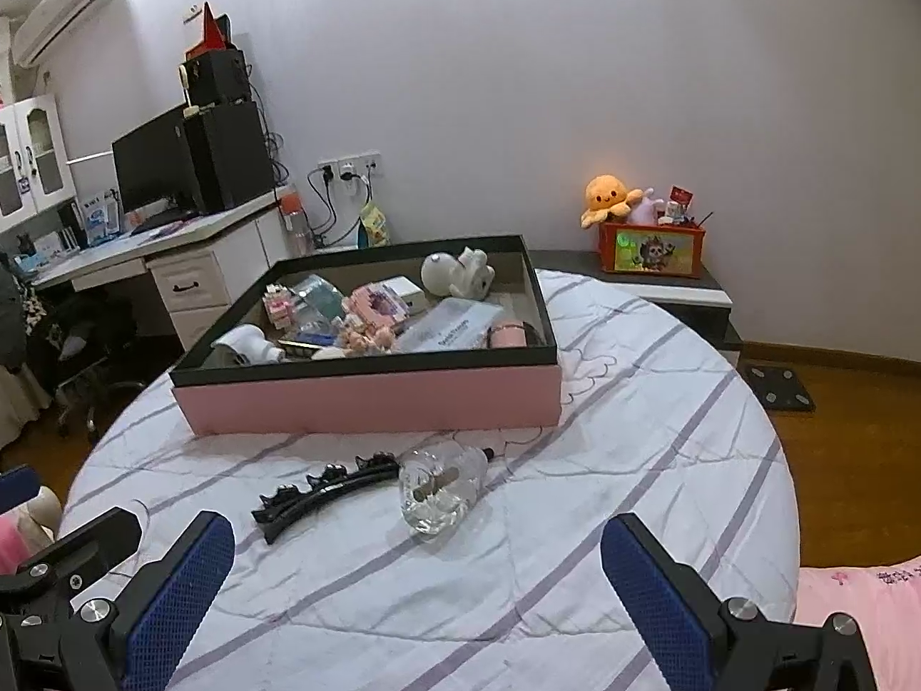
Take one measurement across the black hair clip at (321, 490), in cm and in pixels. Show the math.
Real size ≈ 9.1 cm
Edges: (257, 525), (392, 454)
Size in the image = √((392 - 257)² + (525 - 454)²) = 153 px
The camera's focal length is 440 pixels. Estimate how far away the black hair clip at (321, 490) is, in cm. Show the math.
Distance from the camera = focal length × real size / size in the image = 440 × 9.1 / 153 = 26.2 cm
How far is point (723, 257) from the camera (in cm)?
122.6
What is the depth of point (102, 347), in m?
1.592
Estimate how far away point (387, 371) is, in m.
0.270
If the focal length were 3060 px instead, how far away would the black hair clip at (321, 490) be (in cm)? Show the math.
Distance from the camera = focal length × real size / size in the image = 3060 × 9.1 / 153 = 182.0 cm
